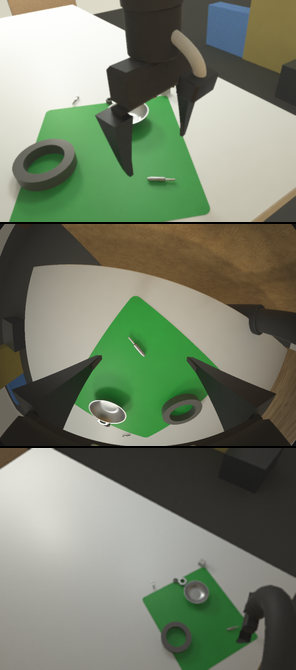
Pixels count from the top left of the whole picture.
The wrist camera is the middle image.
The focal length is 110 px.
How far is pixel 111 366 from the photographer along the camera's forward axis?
0.748 feet

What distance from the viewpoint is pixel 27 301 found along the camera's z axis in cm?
17.9

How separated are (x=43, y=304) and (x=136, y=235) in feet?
1.147

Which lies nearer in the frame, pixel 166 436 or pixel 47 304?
pixel 47 304

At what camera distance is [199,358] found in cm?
23.4

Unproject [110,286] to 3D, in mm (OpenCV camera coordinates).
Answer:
(-73, -92, 194)

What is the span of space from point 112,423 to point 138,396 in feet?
0.396

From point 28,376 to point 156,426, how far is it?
2.532 m

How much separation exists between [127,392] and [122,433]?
227mm

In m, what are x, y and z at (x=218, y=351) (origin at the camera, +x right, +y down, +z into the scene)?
(0.172, 0.040, 0.234)

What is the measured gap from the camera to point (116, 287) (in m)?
0.195

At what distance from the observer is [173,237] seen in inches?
9.72

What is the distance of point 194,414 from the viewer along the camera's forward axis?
0.817 feet

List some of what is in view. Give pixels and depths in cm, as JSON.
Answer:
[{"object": "plug", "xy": [137, 347], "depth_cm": 21.2}, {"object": "bowl", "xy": [107, 411], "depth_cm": 25.4}]

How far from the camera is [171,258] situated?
0.385 m

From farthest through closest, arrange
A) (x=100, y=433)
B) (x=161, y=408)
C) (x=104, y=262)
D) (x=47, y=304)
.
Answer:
(x=104, y=262)
(x=100, y=433)
(x=161, y=408)
(x=47, y=304)

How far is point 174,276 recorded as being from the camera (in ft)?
1.938

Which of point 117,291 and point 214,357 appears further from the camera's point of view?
point 214,357
